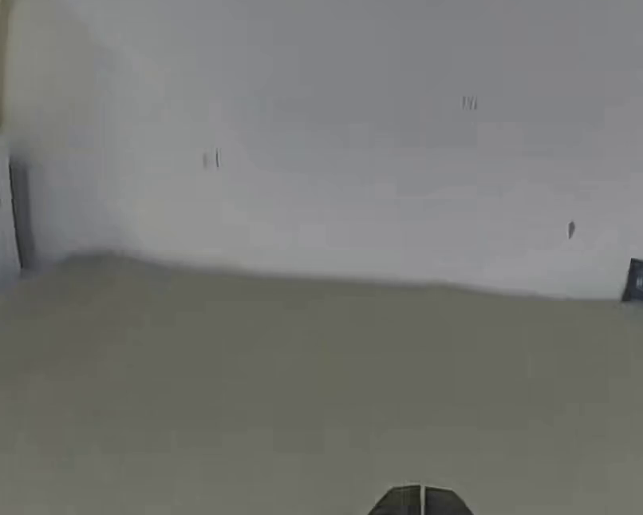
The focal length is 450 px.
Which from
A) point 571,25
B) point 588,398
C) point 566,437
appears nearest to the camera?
point 566,437

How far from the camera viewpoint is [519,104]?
102.0cm

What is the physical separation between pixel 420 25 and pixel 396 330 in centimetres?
73.0

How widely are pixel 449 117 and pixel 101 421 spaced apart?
968 mm

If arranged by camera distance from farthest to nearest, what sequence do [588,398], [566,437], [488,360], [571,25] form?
1. [571,25]
2. [488,360]
3. [588,398]
4. [566,437]

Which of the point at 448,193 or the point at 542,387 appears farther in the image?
the point at 448,193

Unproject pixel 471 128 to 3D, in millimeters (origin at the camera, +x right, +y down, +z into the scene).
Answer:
(360, -328, 1054)

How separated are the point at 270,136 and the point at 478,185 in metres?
0.538

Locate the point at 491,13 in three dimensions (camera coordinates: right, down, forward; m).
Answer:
(0.385, -0.618, 0.968)

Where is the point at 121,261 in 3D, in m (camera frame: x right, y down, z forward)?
(-0.551, 0.001, 1.187)

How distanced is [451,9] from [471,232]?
1.883 feet

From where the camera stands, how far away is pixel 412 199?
44.08 inches

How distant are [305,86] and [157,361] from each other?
2.383ft

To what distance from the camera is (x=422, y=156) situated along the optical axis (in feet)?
3.569

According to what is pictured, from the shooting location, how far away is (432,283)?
1.166 meters

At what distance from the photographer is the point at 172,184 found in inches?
46.71

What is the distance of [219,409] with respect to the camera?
58.7cm

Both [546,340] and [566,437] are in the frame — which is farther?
[546,340]

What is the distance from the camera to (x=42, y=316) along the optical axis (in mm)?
813

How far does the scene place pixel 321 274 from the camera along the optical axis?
119.2cm

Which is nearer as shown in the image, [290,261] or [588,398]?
[588,398]

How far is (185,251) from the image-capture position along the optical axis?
4.030 feet

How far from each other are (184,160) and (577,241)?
1.075 meters
